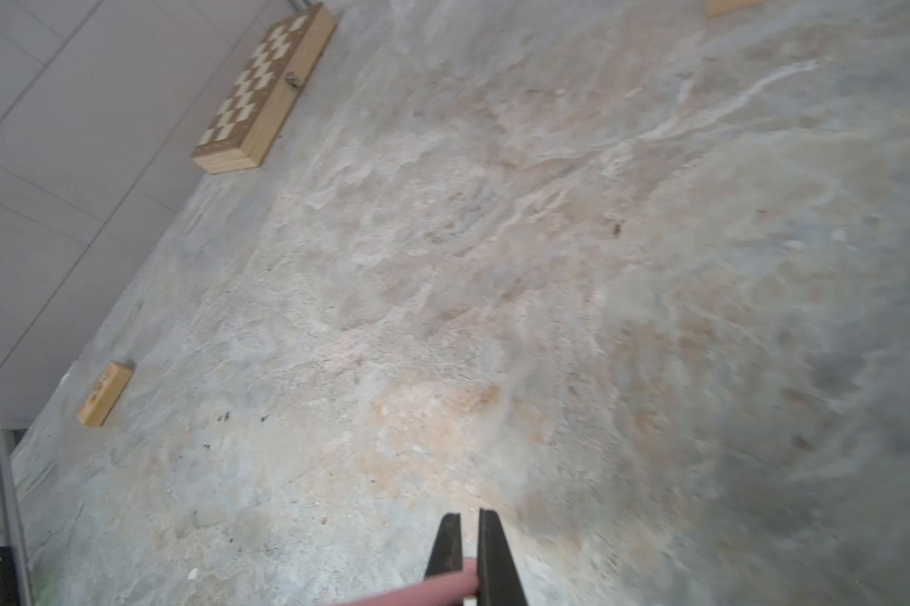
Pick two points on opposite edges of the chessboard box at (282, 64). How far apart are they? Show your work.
Real size ≈ 25.9 cm
Opposite edges: (217, 173), (319, 3)
Apparent size = √((319 - 217)² + (173 - 3)²) = 198 px
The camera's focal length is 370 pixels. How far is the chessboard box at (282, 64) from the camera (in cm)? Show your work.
Distance = focal length × real size / apparent size = 370 × 25.9 / 198 = 48.4 cm
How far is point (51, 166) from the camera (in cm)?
46.8
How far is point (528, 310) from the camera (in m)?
0.218
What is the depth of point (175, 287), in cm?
43.9
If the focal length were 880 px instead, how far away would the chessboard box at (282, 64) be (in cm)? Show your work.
Distance = focal length × real size / apparent size = 880 × 25.9 / 198 = 115.1 cm
